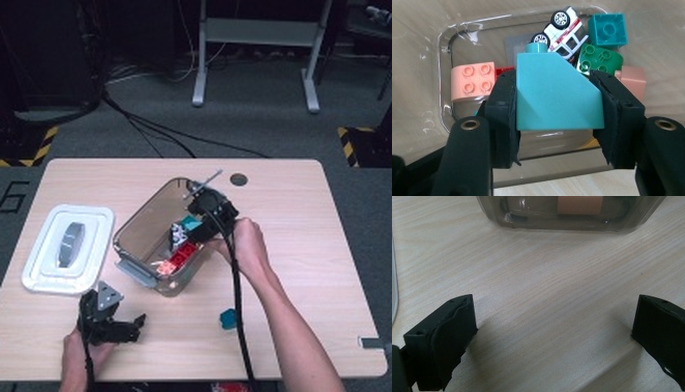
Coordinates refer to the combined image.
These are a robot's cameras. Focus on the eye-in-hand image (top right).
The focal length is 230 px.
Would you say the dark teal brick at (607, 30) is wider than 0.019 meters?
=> Yes
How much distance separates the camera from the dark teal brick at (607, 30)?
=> 0.225 meters
